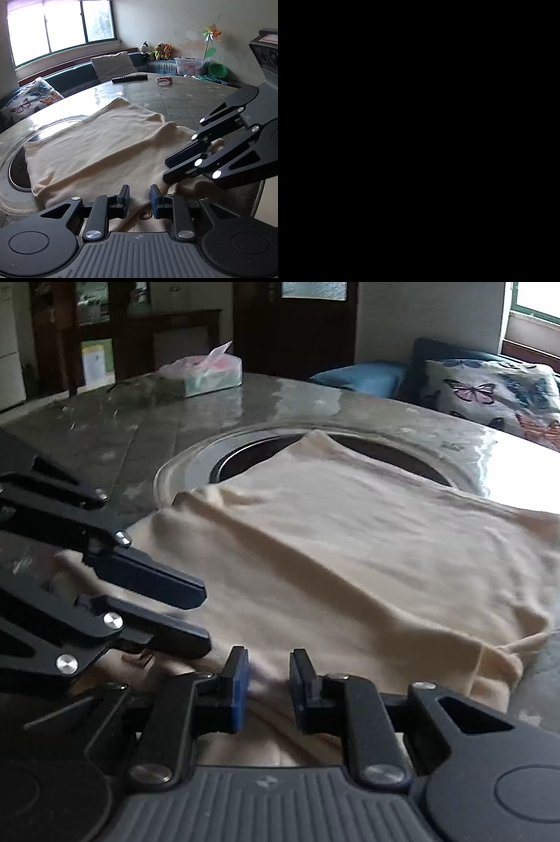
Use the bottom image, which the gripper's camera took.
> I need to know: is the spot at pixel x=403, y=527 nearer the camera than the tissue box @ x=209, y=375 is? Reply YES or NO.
YES
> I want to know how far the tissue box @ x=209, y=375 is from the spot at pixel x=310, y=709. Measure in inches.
About 24.0in, straight-line.
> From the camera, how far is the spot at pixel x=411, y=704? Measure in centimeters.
8.5cm.
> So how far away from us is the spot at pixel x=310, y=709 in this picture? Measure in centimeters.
9.4cm from the camera.
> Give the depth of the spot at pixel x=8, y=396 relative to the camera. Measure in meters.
Roughly 3.379m.
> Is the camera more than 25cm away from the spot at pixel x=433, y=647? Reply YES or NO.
NO
